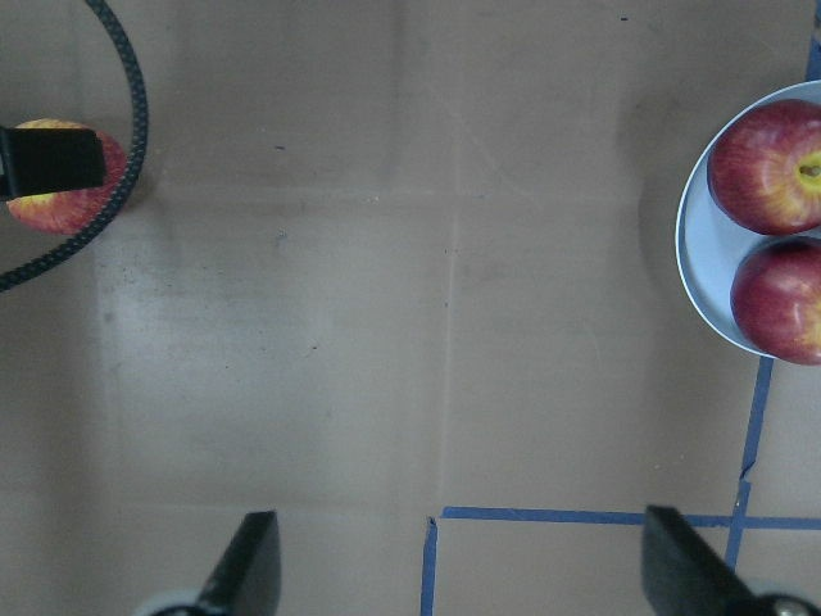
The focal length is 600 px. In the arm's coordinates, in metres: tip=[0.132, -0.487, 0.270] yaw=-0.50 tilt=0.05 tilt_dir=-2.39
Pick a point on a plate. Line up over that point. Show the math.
Plate: pixel (711, 244)
Where the gripper would land: (436, 329)
Error right in the image ~ 0.189 m
Error up in the image ~ 0.059 m
Image right, in the arm's axes = (cos(yaw), sin(yaw)) = (cos(-0.50), sin(-0.50)) = (0.878, -0.479)
Image up, in the arm's axes = (-sin(yaw), cos(yaw)) = (0.479, 0.878)
Move = error right * image right + error up * image up = 0.189 * (0.878, -0.479) + 0.059 * (0.479, 0.878) = (0.194, -0.039) m
Target = tip + move = (0.132, -0.487) + (0.194, -0.039) = (0.326, -0.526) m
Distance to move = sqrt(0.194**2 + (-0.039)**2) = 0.198 m
Lined up before the move (within 0.02 m)? 0.198 >= 0.02, so no
